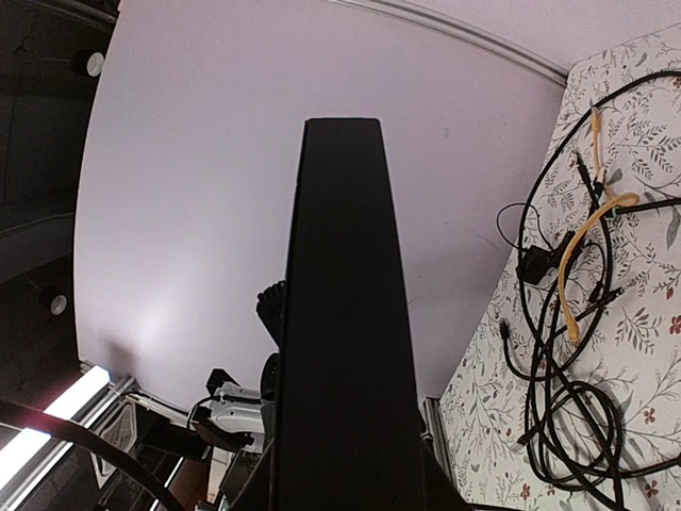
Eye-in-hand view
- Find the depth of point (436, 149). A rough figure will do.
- 62 centimeters
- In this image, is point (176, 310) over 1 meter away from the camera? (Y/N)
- N
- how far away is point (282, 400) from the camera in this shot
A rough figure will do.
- 6 centimeters
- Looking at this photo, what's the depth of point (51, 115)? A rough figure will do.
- 195 centimeters
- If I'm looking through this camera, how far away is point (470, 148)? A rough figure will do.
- 62 centimeters
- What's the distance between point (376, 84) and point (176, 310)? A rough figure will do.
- 63 centimeters
